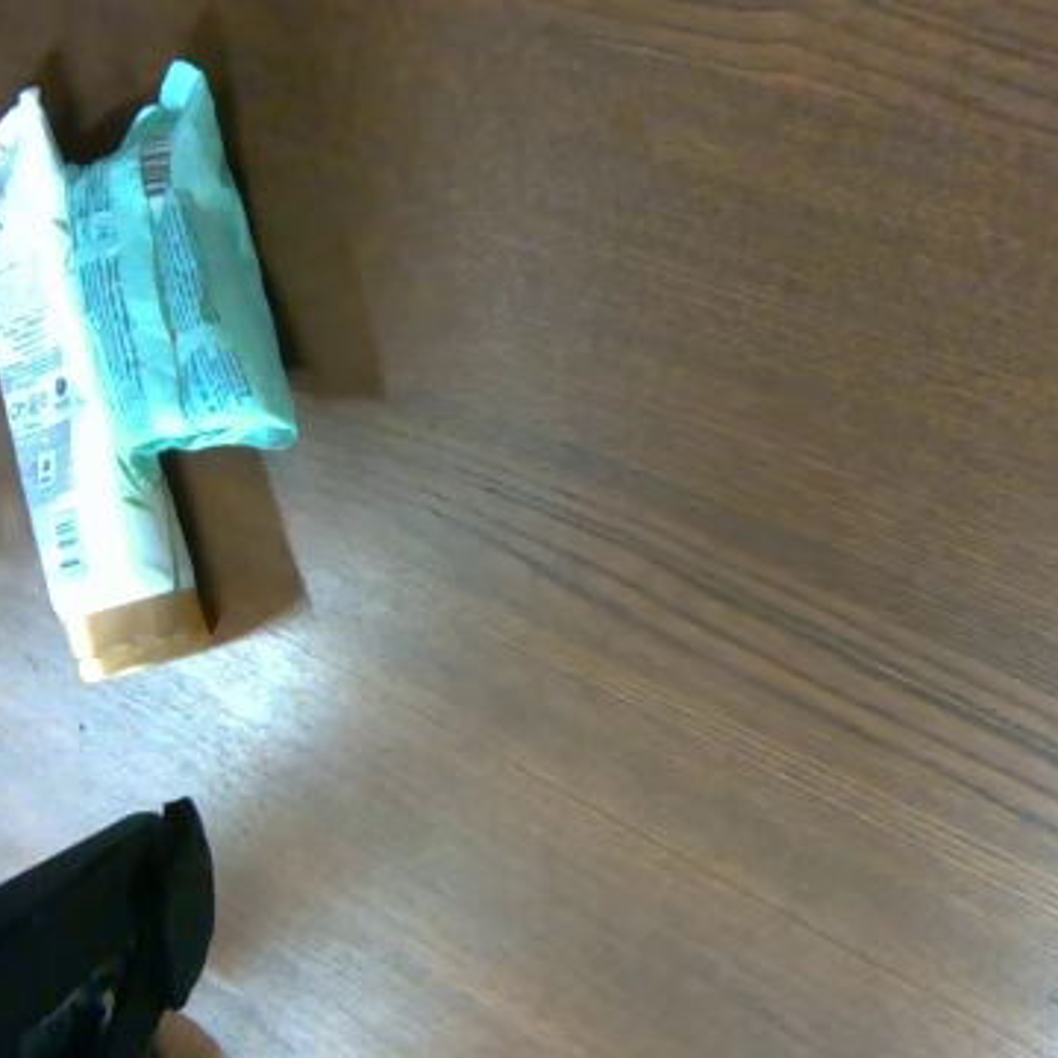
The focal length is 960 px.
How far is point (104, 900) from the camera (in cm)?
8.3
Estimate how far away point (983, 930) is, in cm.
27.8
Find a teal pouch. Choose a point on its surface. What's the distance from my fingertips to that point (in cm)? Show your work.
Where the fingertips would meet: at (633, 876), depth ~ 9.5 cm
Teal pouch: at (168, 283), depth ~ 31.3 cm
Forward = object depth - fingertip depth = 31.3 - 9.5 = 21.8 cm
Right of the fingertips ~ -15.4 cm
Down from the fingertips ~ -11.5 cm
Distance = sqrt(forward**2 + right**2 + down**2) = sqrt(21.8**2 + (-15.4)**2 + (-11.5)**2) = 29.1 cm
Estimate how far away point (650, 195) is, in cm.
27.7
